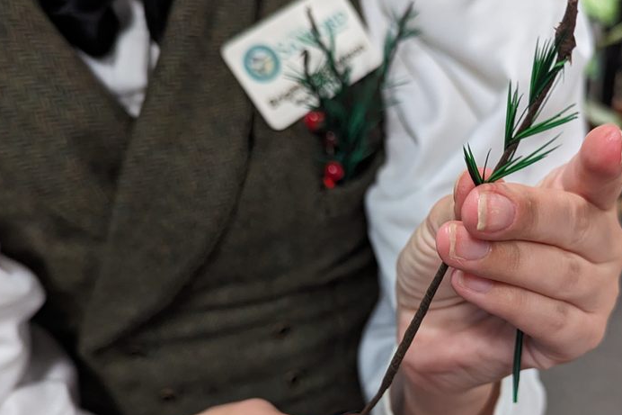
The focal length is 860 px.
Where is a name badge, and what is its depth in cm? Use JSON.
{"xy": [287, 48], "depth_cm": 48.9}
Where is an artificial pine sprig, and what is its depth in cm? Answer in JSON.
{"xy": [504, 166], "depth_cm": 30.6}
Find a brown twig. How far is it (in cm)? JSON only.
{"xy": [503, 159], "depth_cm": 29.9}
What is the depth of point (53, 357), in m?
0.539
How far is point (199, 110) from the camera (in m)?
0.474
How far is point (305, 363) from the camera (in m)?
0.546
